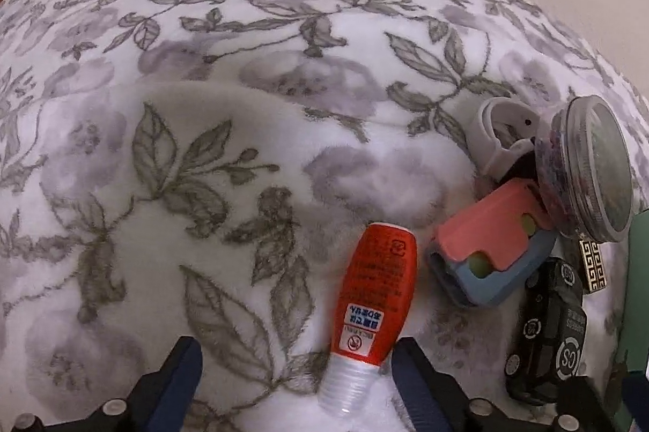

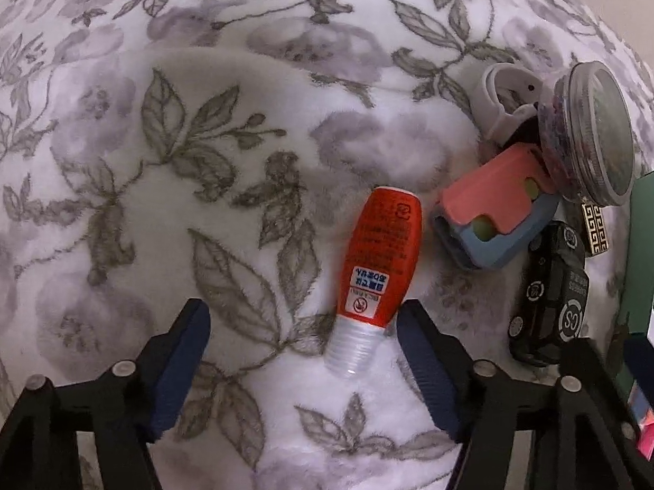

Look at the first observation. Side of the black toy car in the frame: right.
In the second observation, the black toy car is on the right.
